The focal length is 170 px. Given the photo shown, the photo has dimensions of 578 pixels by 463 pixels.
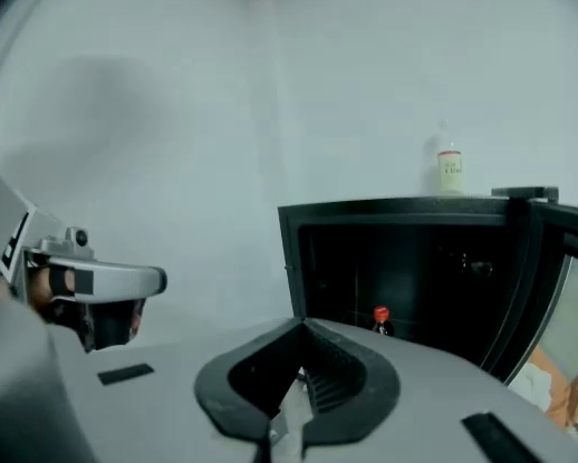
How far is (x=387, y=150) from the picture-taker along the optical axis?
455 millimetres

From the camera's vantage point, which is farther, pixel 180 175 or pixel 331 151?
pixel 331 151

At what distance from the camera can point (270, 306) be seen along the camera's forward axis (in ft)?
2.418

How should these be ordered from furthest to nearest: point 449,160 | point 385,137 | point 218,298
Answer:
point 218,298
point 385,137
point 449,160

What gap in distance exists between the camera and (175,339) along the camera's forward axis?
1.407 ft

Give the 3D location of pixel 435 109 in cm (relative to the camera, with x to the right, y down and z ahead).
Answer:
(42.4, -37.4, 33.3)

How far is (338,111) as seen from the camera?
0.511 meters

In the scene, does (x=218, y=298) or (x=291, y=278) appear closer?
(x=291, y=278)

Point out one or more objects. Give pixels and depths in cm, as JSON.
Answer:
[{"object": "drink bottle", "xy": [381, 319], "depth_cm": 28.3}]

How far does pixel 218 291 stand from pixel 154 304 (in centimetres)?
21.3

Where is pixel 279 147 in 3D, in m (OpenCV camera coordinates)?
(-0.042, -0.337, 0.647)

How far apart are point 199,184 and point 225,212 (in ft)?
0.437

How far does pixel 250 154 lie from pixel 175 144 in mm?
297

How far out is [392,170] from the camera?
46.2 cm

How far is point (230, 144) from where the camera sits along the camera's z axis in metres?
0.601

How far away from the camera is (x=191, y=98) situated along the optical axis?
467 mm

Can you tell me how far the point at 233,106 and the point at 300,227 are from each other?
2.121 ft

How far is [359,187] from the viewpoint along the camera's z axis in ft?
1.768
